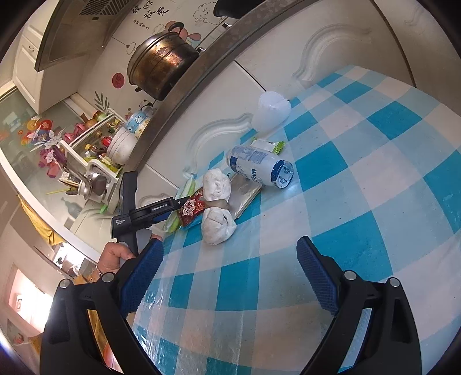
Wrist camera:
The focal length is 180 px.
**Question:** Looking at this photo, what's the depth of the bottle at pixel 260,166?
Options: 198 mm | 406 mm
**Answer:** 198 mm

**Question:** When you look at this picture and think about how far things are from the camera, which would you say is nearer, the dish rack at pixel 101,167 or the blue checked cloth at pixel 372,147?
Options: the dish rack | the blue checked cloth
**Answer:** the blue checked cloth

**Question:** need width of the bottle at pixel 260,166
Options: 75 mm | 39 mm
**Answer:** 39 mm

